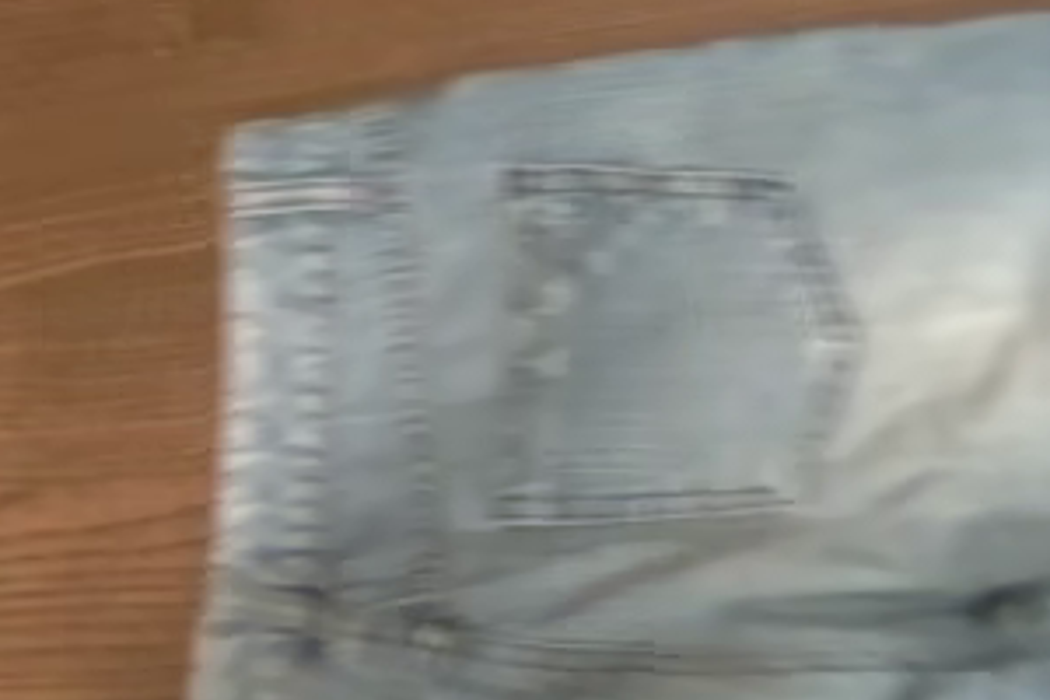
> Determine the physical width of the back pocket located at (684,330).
Around 12.3cm across.
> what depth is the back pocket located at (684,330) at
Estimated at 41.5cm.
